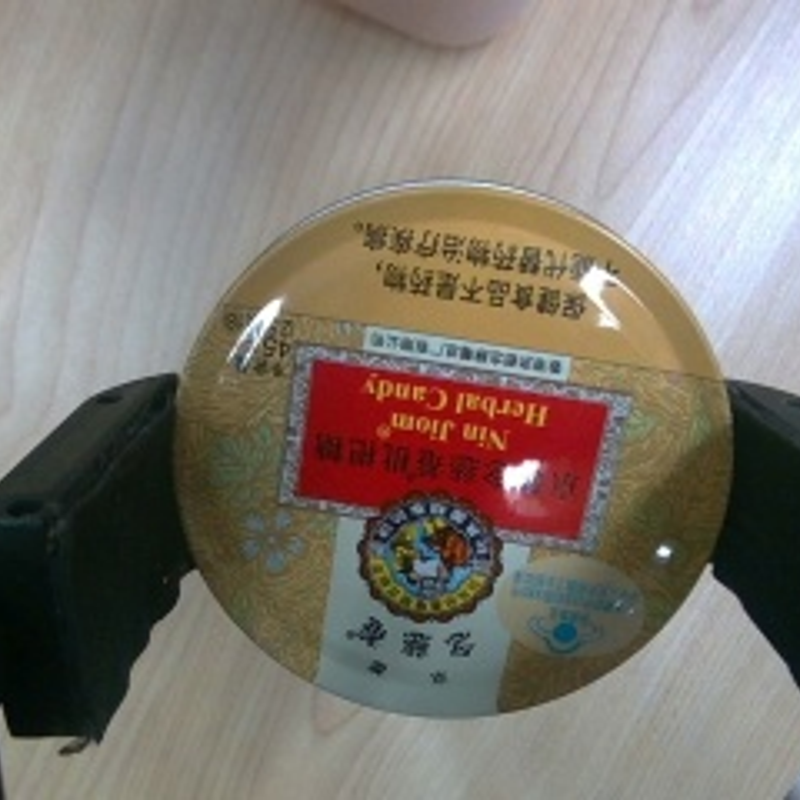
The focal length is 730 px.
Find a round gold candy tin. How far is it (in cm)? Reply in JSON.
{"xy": [451, 428], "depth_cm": 8.5}
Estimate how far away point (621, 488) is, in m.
0.087
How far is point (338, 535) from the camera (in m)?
0.089
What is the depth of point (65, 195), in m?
0.193
